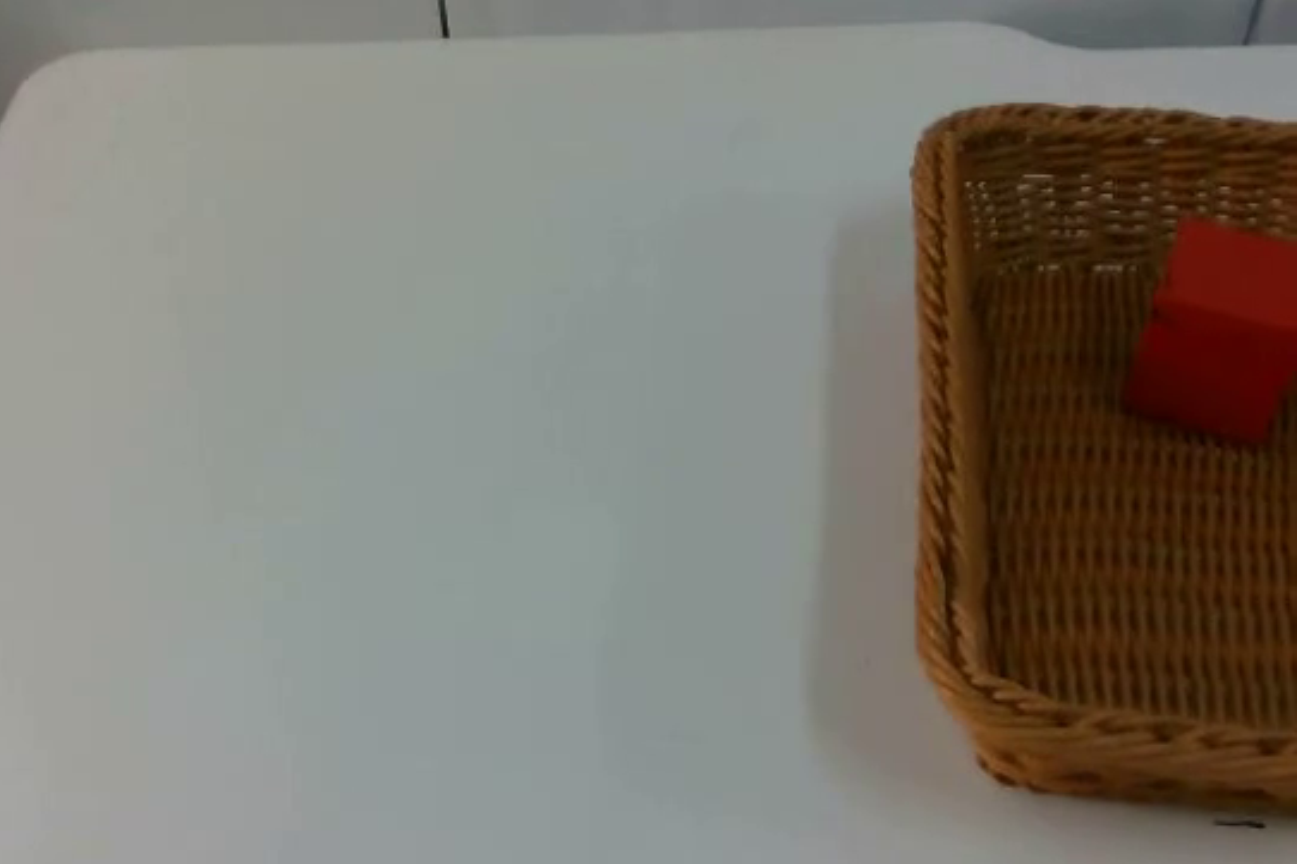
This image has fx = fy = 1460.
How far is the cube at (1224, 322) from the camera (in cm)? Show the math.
Real size ≈ 7.0 cm
Edge pixels: (1197, 434), (1248, 230)
Size in the image = √((1248 - 1197)² + (434 - 230)²) = 210 px
Depth = focal length · real size / size in the image = 1460 · 7.0 / 210 = 48.7 cm
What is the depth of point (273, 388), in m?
0.583
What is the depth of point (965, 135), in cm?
55.4
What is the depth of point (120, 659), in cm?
50.0
